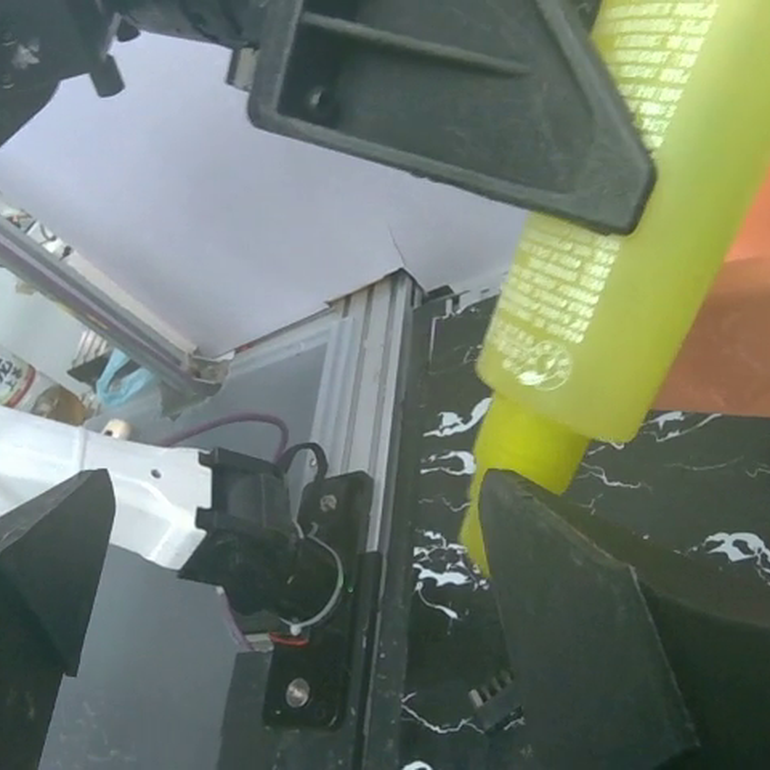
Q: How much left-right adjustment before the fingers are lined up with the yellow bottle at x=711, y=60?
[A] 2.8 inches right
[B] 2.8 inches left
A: [A] 2.8 inches right
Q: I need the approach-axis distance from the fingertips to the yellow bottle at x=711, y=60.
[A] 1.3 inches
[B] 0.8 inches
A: [A] 1.3 inches
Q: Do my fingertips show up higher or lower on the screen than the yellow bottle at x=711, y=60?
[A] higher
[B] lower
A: [B] lower
